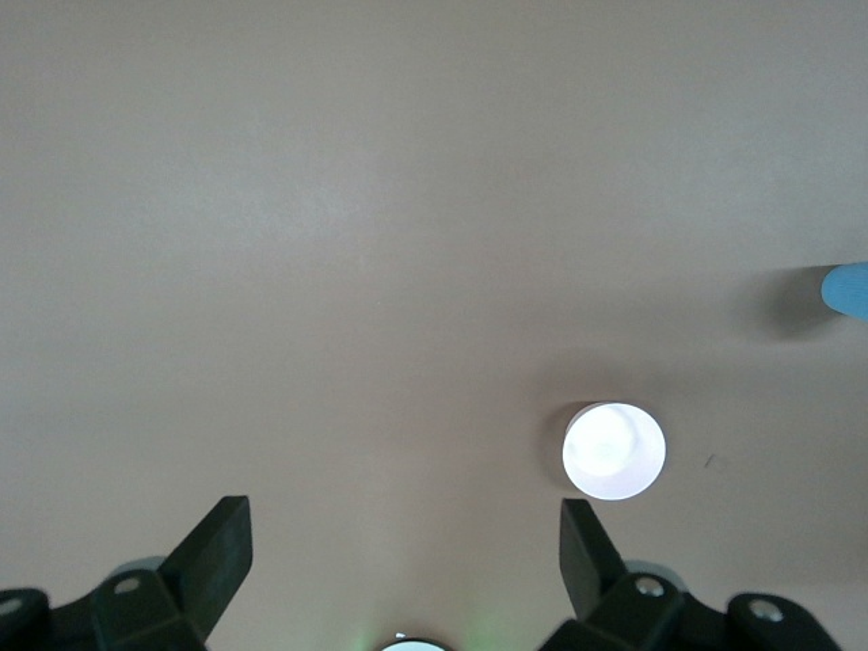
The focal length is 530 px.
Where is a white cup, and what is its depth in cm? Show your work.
Location: (613, 452)
Edge pixels: (562, 451), (666, 451)
Size in the image = 666 - 562 = 104 px
True size ~ 12.2 cm
Distance = focal length * true size / size in the image = 530 * 12.2 / 104 = 62.2 cm
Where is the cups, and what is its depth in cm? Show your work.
Location: (848, 290)
Edge pixels: (844, 265), (844, 313)
Size in the image = 313 - 265 = 48 px
True size ~ 5.5 cm
Distance = focal length * true size / size in the image = 530 * 5.5 / 48 = 60.7 cm
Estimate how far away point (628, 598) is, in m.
0.101
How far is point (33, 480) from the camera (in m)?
0.689
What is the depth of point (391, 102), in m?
0.597
